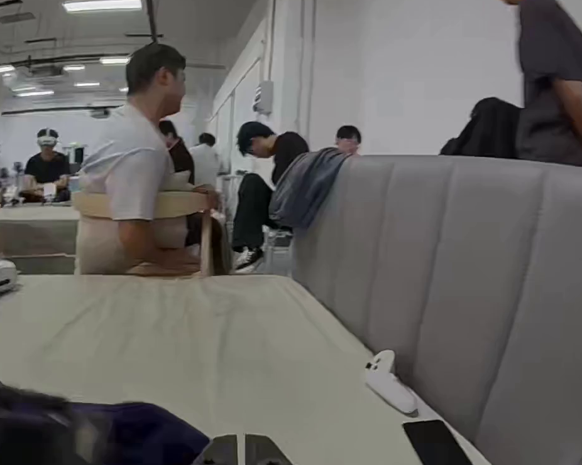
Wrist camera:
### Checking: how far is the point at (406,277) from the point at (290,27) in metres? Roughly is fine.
3.8 meters.

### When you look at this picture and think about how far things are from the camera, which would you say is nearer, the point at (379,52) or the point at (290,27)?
The point at (379,52).

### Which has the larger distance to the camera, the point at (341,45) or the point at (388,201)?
The point at (341,45).

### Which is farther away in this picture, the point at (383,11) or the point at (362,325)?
The point at (383,11).

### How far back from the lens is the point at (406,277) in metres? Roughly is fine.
0.6 meters.

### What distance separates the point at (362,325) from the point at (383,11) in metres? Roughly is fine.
3.2 meters.

